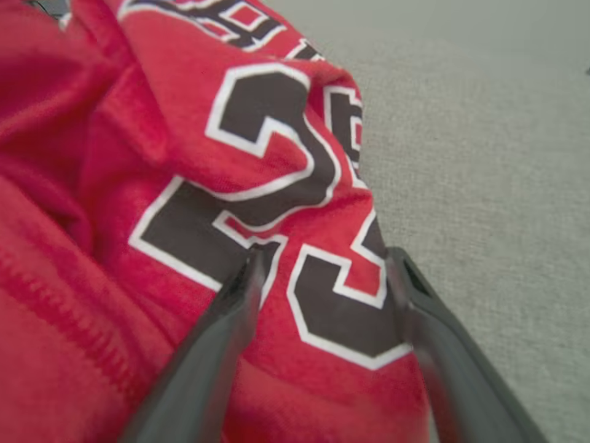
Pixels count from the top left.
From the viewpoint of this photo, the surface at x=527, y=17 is 18.0 in away.
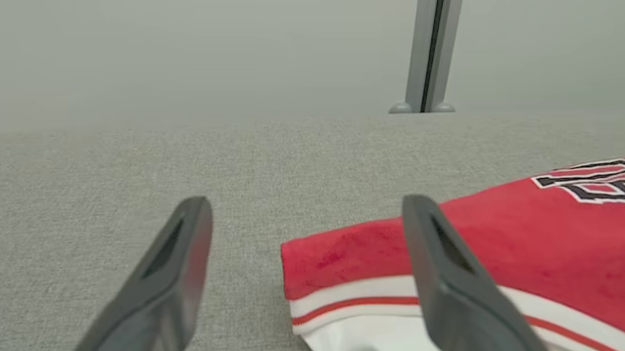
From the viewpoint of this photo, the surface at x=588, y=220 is 8.5 in away.
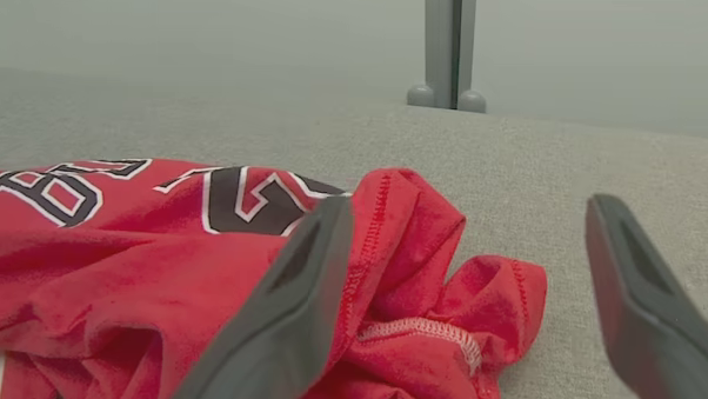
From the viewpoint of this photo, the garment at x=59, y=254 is 10.0 in away.
